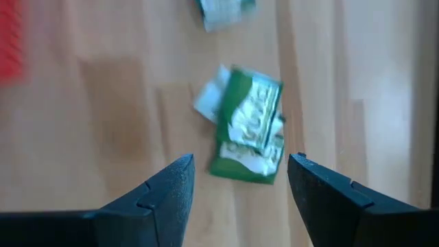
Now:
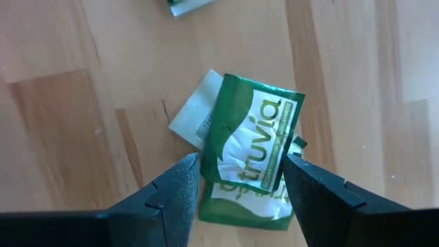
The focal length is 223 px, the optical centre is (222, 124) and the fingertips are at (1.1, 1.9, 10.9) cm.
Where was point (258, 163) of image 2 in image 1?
[255, 128]
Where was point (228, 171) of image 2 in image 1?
[235, 133]
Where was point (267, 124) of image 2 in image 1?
[261, 102]
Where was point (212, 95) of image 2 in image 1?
[222, 83]
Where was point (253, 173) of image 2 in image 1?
[251, 135]
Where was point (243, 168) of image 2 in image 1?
[245, 132]
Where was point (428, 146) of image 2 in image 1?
[364, 133]
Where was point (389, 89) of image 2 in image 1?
[341, 89]
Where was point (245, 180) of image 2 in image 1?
[246, 140]
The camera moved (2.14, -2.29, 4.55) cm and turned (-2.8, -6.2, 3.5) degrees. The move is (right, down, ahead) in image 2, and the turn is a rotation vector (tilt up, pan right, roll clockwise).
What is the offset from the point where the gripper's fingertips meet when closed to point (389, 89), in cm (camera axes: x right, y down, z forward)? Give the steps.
In image 1: (341, 89)
Lens distortion: small
Without the rotation = (341, 89) rotated by (2.8, 6.2, -3.5) degrees = (373, 66)
Disparity in y = 66 - 89 = -23 px
Pixels from centre = 66 - 124 = -58 px
Depth = (focal length * move down - pixels from centre * move ahead) / disparity = (223 * (-2.29) - (-58) * 4.55) / (-23) = (-510.67 - (-263.9)) / (-23) = -246.77 / (-23) = 10.7 cm
Right of the camera ≈ 8.2 cm
Down from the camera ≈ -1.7 cm
From the fingertips = (right, down, depth) - fingertips = (8.2, -1.7, 10.7) - (1.1, 1.9, 10.9) = (7.1, -3.6, -0.2) cm
Between the fingers? no
